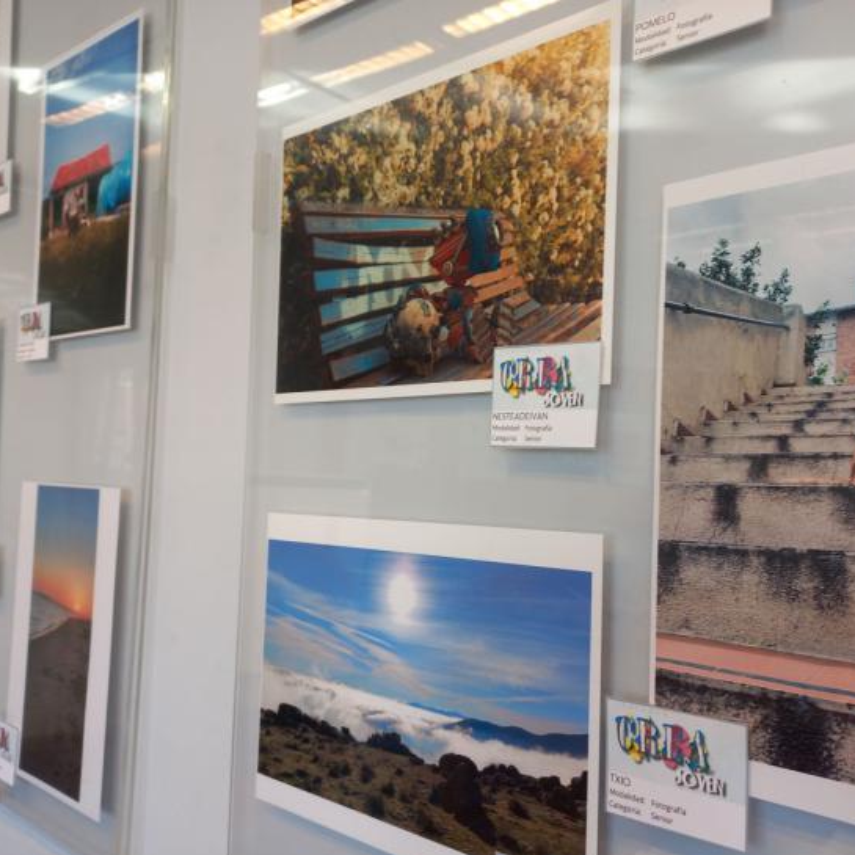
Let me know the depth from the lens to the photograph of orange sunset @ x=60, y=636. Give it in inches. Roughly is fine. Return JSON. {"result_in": 39}
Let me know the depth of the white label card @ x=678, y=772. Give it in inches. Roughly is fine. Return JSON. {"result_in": 24}
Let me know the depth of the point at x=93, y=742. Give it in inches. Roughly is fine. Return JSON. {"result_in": 38}
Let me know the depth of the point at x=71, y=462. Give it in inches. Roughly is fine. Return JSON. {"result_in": 40}
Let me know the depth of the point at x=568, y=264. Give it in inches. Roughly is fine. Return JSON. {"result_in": 26}
